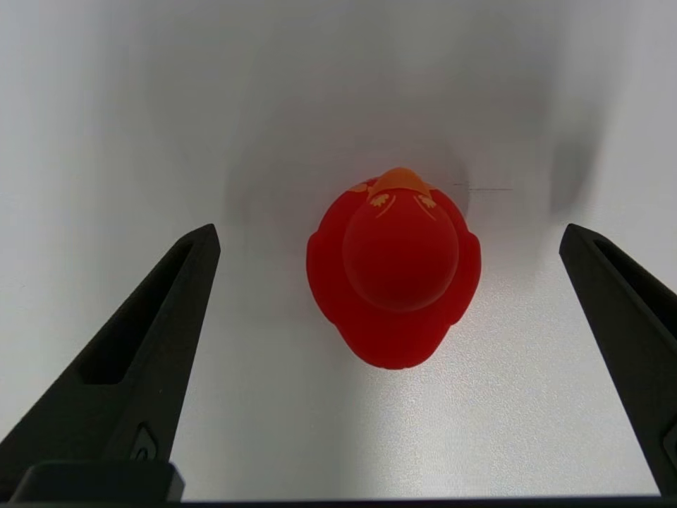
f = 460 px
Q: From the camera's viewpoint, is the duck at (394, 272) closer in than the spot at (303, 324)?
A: yes
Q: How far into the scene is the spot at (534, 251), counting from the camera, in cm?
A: The camera is 13.6 cm from the spot at (534, 251).
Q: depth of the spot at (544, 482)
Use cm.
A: Around 15.6 cm.
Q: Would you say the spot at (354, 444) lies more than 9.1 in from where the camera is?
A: no
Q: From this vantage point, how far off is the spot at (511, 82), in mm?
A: Close to 125 mm.
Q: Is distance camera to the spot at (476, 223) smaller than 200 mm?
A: yes
